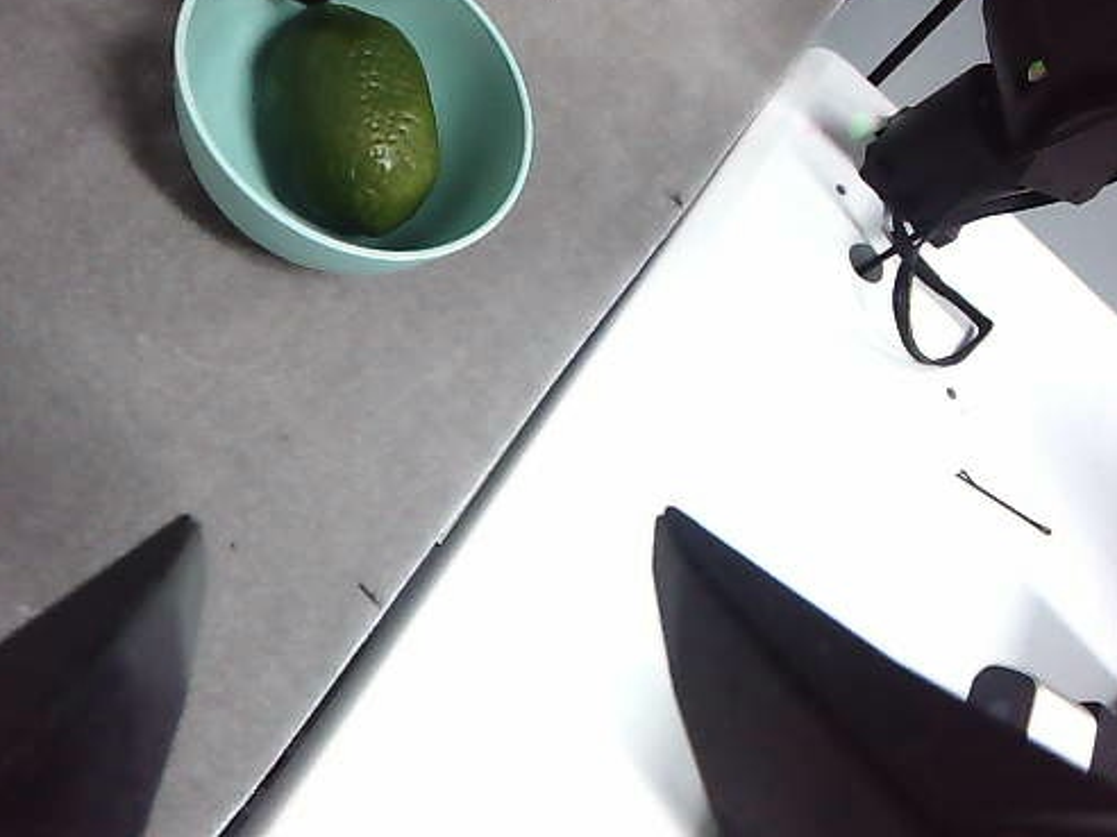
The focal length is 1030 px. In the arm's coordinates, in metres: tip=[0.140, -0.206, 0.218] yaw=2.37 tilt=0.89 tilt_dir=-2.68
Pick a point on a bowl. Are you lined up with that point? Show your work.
Bowl: at (237, 3)
Going straight down, the gripper lands at: (169, 703)
Error right in the picture ~ -0.008 m, after correcting for the viewing angle (in raw pixels, the point is right of the landing spot)
Error up in the picture ~ 0.212 m
Picture right, in the arm's axes = (cos(yaw), sin(yaw)) = (cos(2.37), sin(2.37)) = (-0.717, 0.697)
Picture up, in the arm's axes = (-sin(yaw), cos(yaw)) = (-0.697, -0.717)
Move = error right * picture right + error up * picture up = -0.008 * (-0.717, 0.697) + 0.212 * (-0.697, -0.717) = (-0.142, -0.158) m
Target = tip + move = (0.140, -0.206) + (-0.142, -0.158) = (-0.002, -0.364) m
Length of the move = sqrt((-0.142)**2 + (-0.158)**2) = 0.212 m
Lined up (within 0.02 m)? 0.212 >= 0.02, so no
